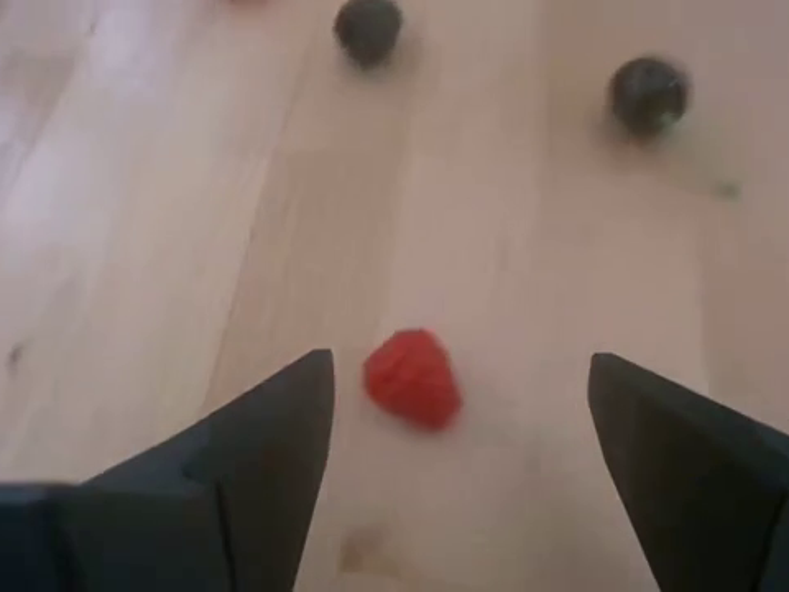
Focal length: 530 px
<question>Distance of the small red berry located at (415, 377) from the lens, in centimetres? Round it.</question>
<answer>Close to 14 centimetres.</answer>
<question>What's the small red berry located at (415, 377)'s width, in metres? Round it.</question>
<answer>Somewhere near 0.03 metres.</answer>
